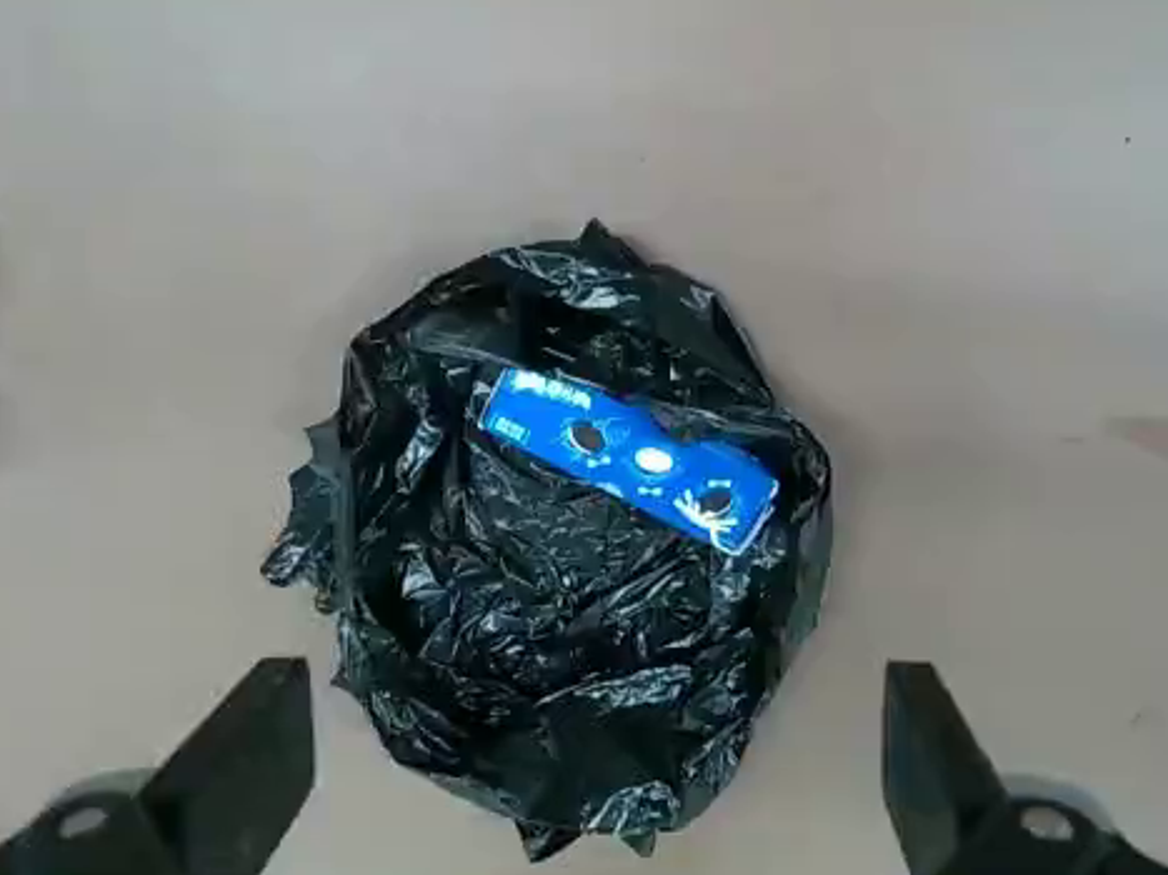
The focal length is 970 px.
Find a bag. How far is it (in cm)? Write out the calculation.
Pixel: (576, 608)
Opposite edges: (396, 308), (732, 774)
Size in pixels = √((732 − 396)² + (774 − 308)²) = 575 px
Real size ≈ 36.1 cm
Depth = focal length × real size / size in pixels = 970 × 36.1 / 575 = 60.9 cm
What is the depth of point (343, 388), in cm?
57.4
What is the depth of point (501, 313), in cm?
53.2
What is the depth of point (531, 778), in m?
0.612
